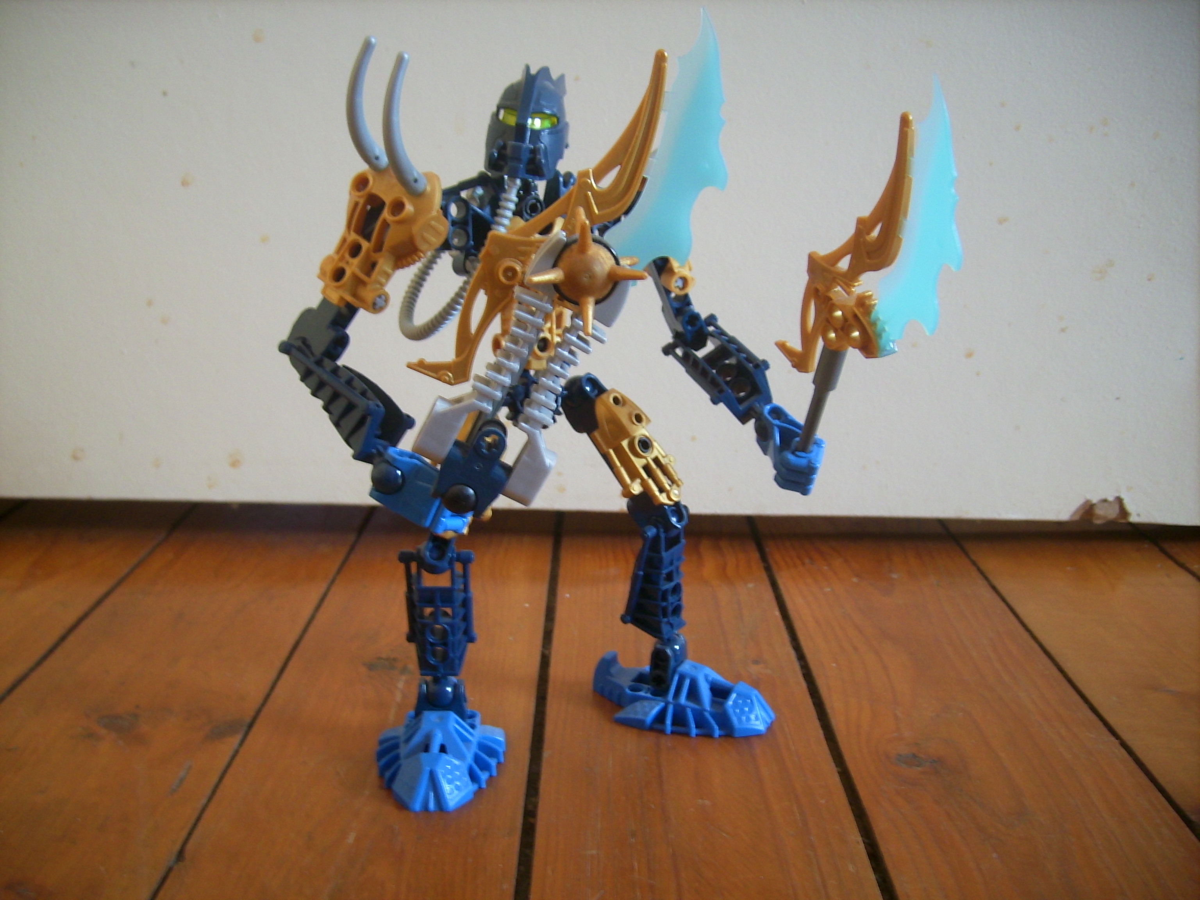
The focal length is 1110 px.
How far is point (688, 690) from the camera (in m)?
0.410
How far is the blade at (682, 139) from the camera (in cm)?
33.4
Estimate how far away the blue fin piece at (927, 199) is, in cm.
30.7
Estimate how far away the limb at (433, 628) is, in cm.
38.1
